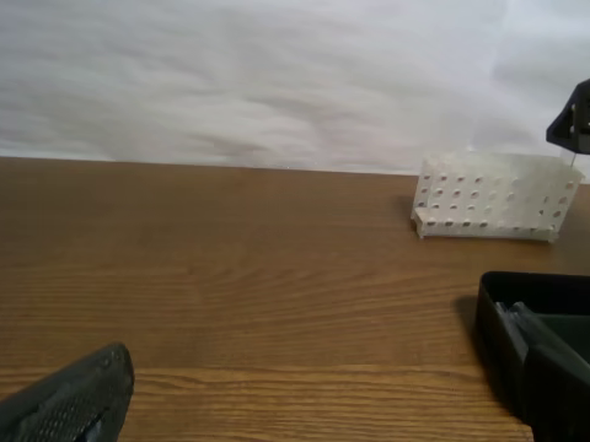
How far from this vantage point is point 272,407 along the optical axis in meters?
0.278

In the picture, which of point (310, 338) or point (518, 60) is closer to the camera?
point (310, 338)

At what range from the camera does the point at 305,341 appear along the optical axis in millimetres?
330

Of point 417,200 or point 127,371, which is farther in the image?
point 417,200

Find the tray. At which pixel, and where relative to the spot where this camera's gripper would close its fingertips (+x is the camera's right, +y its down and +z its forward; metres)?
[515, 301], offset (0.199, 0.039, 0.260)

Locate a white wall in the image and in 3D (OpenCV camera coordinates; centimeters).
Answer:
(246,75), at (-6.7, -20.6, 56.8)

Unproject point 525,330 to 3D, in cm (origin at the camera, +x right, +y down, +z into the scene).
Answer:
(20.6, 9.8, 34.0)

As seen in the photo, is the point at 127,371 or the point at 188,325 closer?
the point at 127,371

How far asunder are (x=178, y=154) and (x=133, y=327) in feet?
1.153

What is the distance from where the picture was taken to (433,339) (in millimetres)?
335

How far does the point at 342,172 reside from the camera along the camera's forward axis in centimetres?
63.8

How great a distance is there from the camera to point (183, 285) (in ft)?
1.276

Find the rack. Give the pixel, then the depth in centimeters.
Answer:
(499, 197), 45.2 centimeters

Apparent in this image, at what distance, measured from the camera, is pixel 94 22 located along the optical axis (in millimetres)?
544

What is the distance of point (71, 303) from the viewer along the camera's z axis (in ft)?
1.188

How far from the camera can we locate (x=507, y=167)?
0.447 m

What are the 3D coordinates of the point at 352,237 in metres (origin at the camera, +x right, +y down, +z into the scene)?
(0.069, 0.020, 0.472)

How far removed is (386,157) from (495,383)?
398 mm

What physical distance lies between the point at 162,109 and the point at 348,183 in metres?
0.294

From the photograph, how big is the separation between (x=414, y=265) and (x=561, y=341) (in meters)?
0.151
